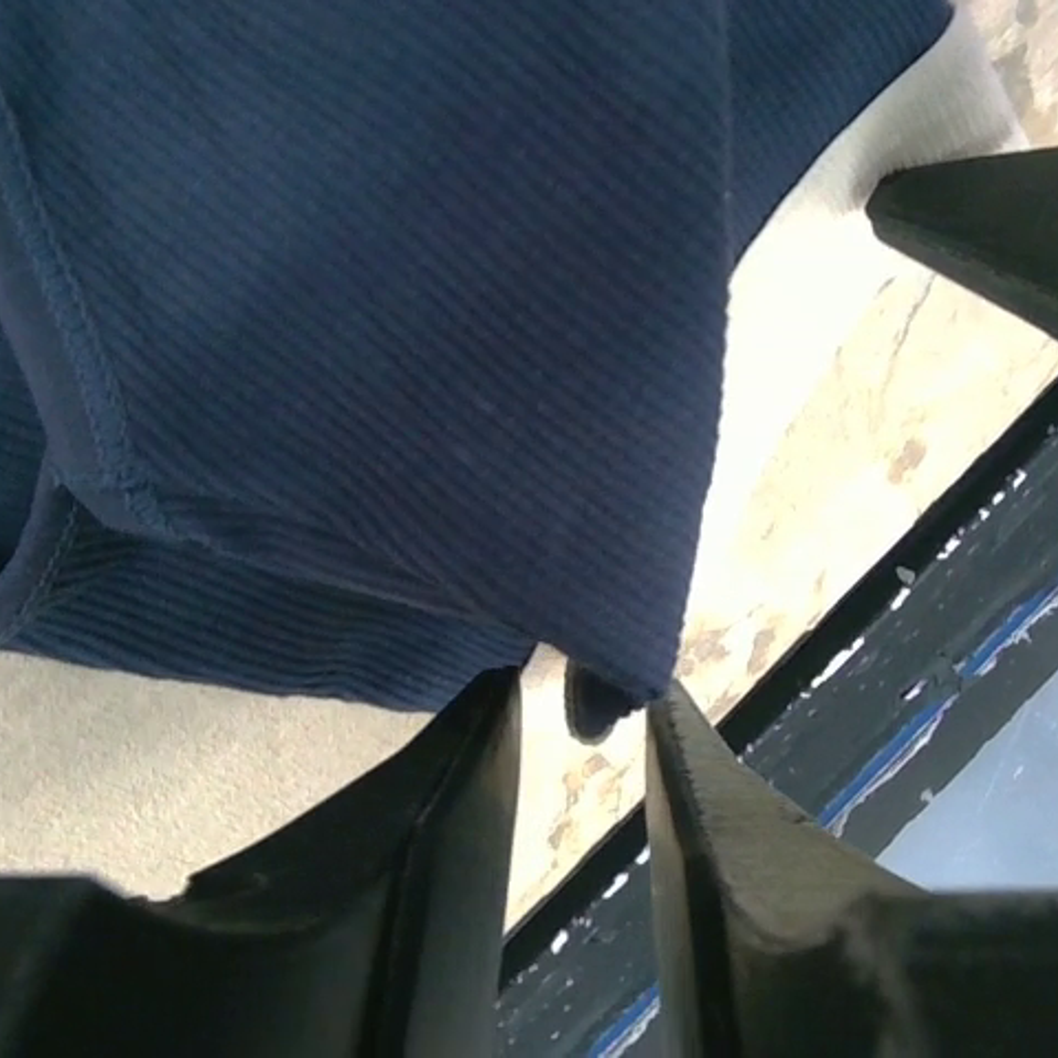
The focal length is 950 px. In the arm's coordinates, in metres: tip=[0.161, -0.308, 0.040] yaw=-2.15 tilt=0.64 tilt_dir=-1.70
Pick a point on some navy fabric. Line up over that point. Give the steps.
Navy fabric: at (203, 353)
Going straight down, the gripper lands at: (488, 591)
Error right in the image ≈ -0.042 m
Error up in the image ≈ 0.063 m
Image right, in the arm's axes = (cos(yaw), sin(yaw)) = (cos(-2.15), sin(-2.15)) = (-0.547, -0.837)
Image up, in the arm's axes = (-sin(yaw), cos(yaw)) = (0.837, -0.547)
Move = error right × image right + error up × image up = -0.042 × (-0.547, -0.837) + 0.063 × (0.837, -0.547) = (0.076, 0.001) m
Target = tip + move = (0.161, -0.308) + (0.076, 0.001) = (0.237, -0.307) m
Length of the move = √(0.076² + 0.001²) = 0.076 m
Lined up before the move (within 0.02 m)? 0.076 ≥ 0.02, so no
